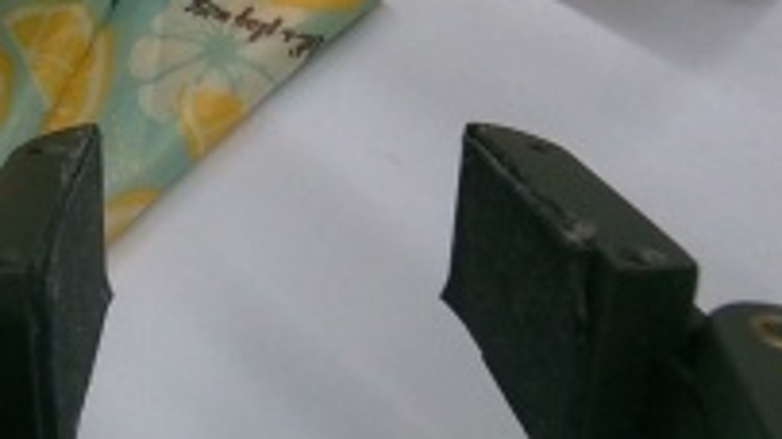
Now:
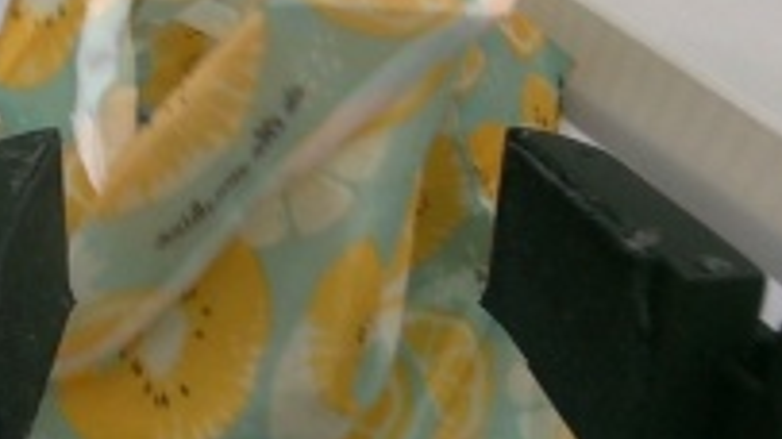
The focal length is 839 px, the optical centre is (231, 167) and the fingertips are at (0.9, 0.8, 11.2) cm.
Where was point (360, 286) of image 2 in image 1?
out of view
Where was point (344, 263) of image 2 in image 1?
out of view
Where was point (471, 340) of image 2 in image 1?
[86, 21]
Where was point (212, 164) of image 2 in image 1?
out of view
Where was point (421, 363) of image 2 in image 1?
[26, 52]
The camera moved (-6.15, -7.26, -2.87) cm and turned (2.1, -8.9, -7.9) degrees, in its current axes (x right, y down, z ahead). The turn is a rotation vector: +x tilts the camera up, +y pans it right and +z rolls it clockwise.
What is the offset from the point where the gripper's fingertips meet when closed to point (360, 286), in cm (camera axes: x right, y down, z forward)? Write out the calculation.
In image 1: out of view, so can't triangulate
Depth by eye: about 14.9 cm
Right of the camera = (x - centre x) * depth / focal length = (360 - 231) * 14.9 / 839 = 2.3 cm
Down from the camera = (y - centre y) * depth / focal length = (286 - 167) * 14.9 / 839 = 2.1 cm
From the fingertips = (right, down, depth) - fingertips = (2.3, 2.1, 14.9) - (0.9, 0.8, 11.2) = (1.4, 1.3, 3.7) cm
Between the fingers? no
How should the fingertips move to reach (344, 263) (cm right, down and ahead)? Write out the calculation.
In image 1: out of view, so can't triangulate
Depth by eye: about 14.9 cm
Right of the camera = (x - centre x) * depth / focal length = (344 - 231) * 14.9 / 839 = 2.0 cm
Down from the camera = (y - centre y) * depth / focal length = (263 - 167) * 14.9 / 839 = 1.7 cm
From the fingertips = (right, down, depth) - fingertips = (2.0, 1.7, 14.9) - (0.9, 0.8, 11.2) = (1.1, 0.9, 3.7) cm
Between the fingers? no
